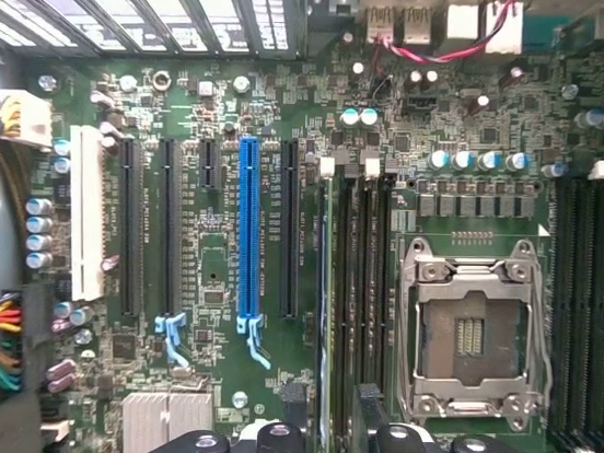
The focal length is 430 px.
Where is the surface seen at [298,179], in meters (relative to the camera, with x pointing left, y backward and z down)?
(0.002, -0.220, -0.024)

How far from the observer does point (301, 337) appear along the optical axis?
0.23 meters

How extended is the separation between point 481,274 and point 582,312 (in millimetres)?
59

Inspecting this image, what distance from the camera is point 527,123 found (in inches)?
8.88

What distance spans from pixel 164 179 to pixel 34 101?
7.3 centimetres

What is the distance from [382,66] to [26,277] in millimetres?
217

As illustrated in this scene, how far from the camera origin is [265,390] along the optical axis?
0.23 metres

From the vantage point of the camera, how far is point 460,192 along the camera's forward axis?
22.5cm

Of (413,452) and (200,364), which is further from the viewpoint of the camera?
(200,364)

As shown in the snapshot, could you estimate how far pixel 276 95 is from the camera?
226 mm

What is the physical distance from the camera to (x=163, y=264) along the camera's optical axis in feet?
0.72

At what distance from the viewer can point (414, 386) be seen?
0.735 ft

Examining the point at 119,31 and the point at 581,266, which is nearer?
the point at 119,31

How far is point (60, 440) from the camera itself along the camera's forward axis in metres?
0.23

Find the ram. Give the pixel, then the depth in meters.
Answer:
(323,320), 0.222 meters

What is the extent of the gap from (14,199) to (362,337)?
0.634 feet

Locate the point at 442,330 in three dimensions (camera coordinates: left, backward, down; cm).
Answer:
(-7.4, -22.5, 5.5)

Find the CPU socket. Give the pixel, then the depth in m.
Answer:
(472, 335), 0.226 m

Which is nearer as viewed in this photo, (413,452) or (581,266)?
(413,452)
